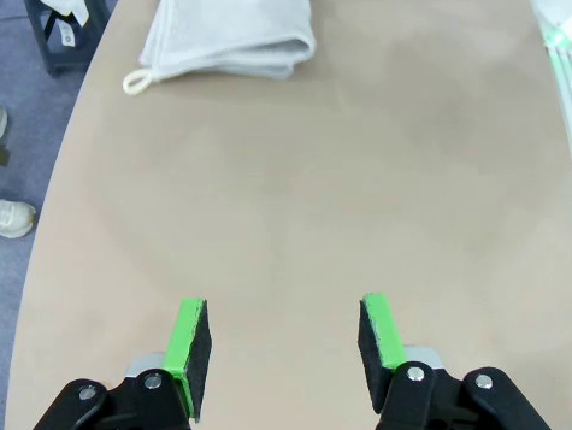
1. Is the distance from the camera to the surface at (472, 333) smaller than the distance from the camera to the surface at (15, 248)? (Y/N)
Y
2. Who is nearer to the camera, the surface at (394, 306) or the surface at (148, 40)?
the surface at (394, 306)
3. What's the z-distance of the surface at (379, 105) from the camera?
roughly 465 mm
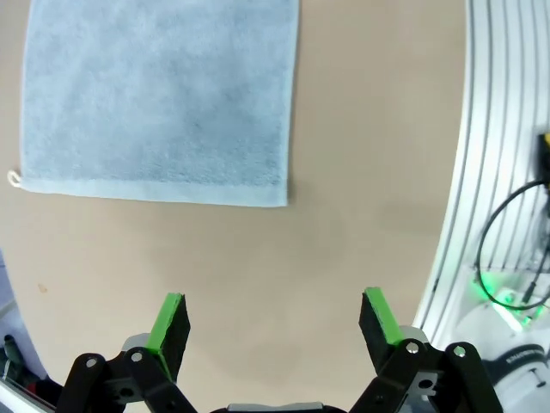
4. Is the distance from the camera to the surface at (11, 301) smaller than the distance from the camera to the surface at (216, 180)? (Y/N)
N
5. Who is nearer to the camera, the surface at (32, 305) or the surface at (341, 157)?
the surface at (341, 157)
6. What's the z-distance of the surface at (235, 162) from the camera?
roughly 269 mm
